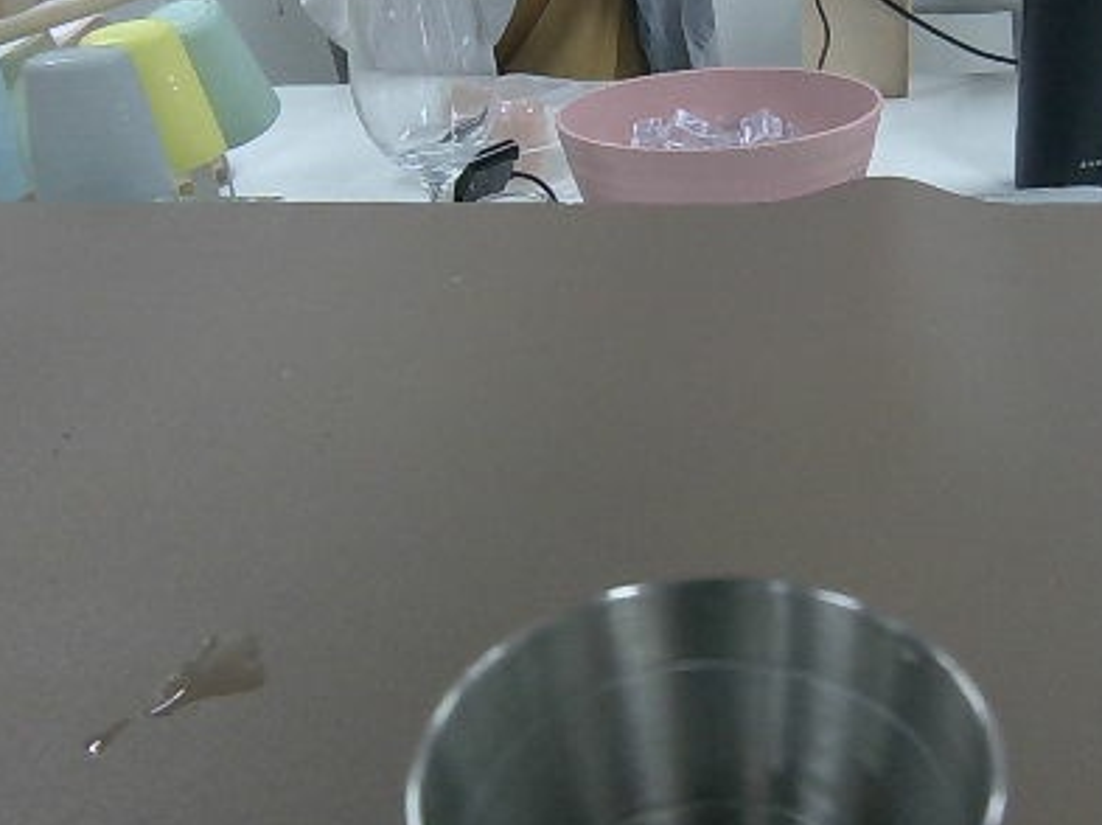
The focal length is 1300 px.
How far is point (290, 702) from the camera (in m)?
0.293
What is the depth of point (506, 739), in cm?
12.2
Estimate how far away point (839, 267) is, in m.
0.510
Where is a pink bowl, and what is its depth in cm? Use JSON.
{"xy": [786, 166], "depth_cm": 69.5}
